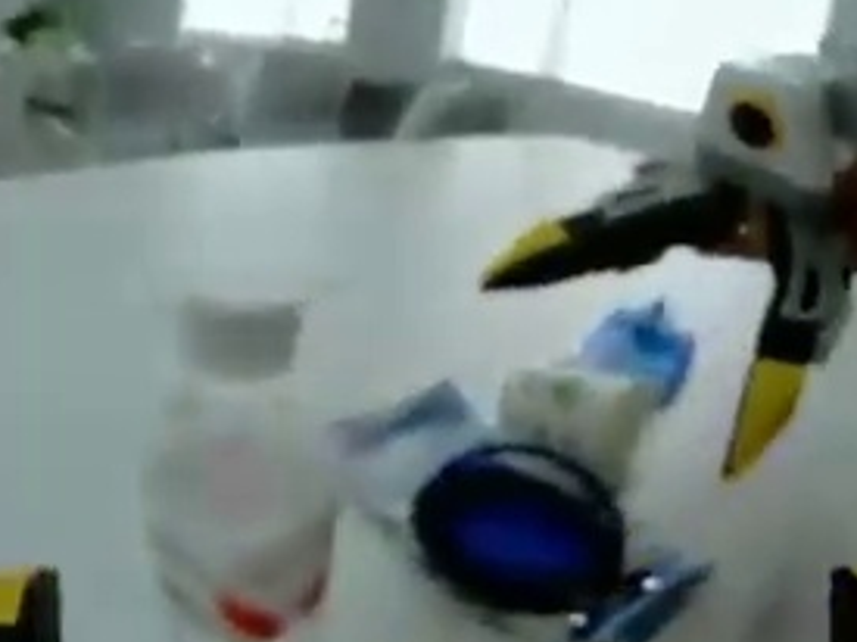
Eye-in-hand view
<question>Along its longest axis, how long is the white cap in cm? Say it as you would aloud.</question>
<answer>Three centimetres.</answer>
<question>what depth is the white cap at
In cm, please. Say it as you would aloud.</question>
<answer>Sixteen centimetres.</answer>
